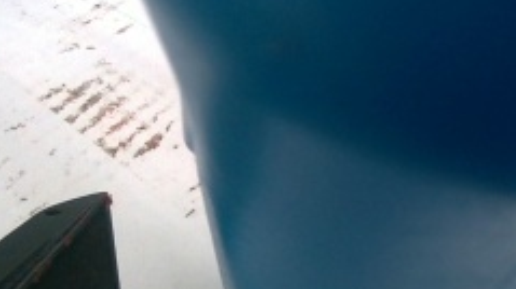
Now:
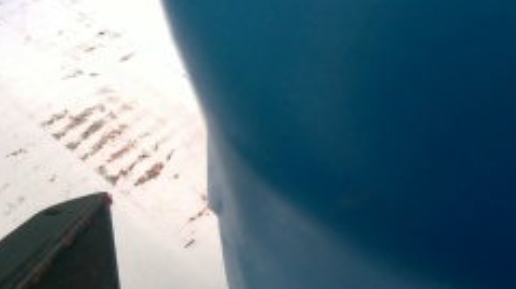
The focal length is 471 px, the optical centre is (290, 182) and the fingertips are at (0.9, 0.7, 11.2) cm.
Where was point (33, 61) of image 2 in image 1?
[29, 35]
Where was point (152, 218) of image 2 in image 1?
[152, 189]
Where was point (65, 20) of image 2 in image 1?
out of view
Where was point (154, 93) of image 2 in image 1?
[152, 65]
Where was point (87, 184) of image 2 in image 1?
[87, 156]
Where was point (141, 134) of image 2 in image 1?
[140, 106]
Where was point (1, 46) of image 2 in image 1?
out of view
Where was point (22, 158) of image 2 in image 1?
[21, 132]
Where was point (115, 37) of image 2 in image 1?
[111, 9]
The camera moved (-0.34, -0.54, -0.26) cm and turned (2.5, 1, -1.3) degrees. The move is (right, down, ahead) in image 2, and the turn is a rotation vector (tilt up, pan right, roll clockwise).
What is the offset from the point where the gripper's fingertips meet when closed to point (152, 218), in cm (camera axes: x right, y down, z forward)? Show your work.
Match in image 1: (152, 189)
Lens distortion: small
Corrected for the turn = (152, 189) rotated by (-2.5, -1, 1.3) degrees = (142, 206)
Shift in y = 206 - 218 = -12 px
Pixels from centre = 206 - 182 = 24 px
Depth = (focal length * move down - pixels from centre * move ahead) / shift = (471 * (-0.54) - 24 * (-0.26)) / (-12) = (-254.34 - (-6.24)) / (-12) = -248.1 / (-12) = 20.7 cm
Right of the camera = (x - centre x) * depth / focal length = (152 - 290) * 20.7 / 471 = -6.1 cm
Down from the camera = (y - centre y) * depth / focal length = (218 - 182) * 20.7 / 471 = 1.6 cm
Offset = (right, down, depth) - fingertips = (-6.1, 1.6, 20.7) - (0.9, 0.7, 11.2) = (-7.0, 0.9, 9.5) cm
Would closing now pinch that exact spot? no
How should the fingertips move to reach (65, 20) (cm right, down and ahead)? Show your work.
Match in image 1: out of view, so can't triangulate
Depth ~ 30.1 cm
Right of the camera ~ -14.5 cm
Down from the camera ~ -10.5 cm
Offset = (right, down, depth) - fingertips = (-14.5, -10.5, 30.1) - (0.9, 0.7, 11.2) = (-15.4, -11.2, 18.9) cm
Would closing now pinch that exact spot? no
